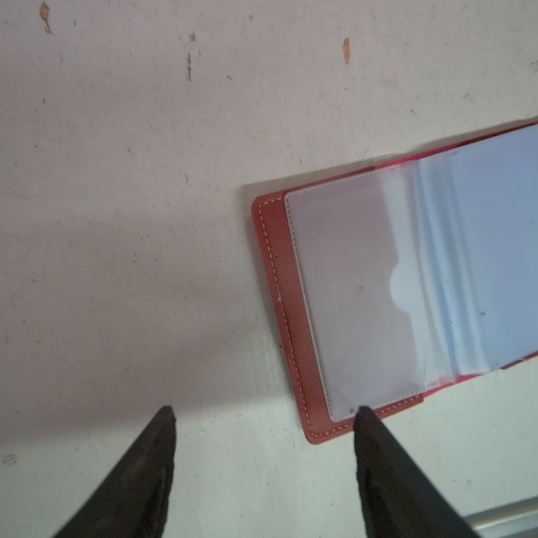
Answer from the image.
<question>Would the gripper still be short of the card holder near (429, 281) after advancing 8 centimeters in the direction it points?</question>
<answer>no</answer>
<question>From the wrist camera, does the card holder near (429, 281) show up left or right of the gripper?</question>
<answer>right</answer>
<question>Find the gripper-frame vertical offset from the pointing axis to the card holder near (429, 281). Give it in cm. A rough figure will do. Use signs: + is up.</question>
<answer>1</answer>
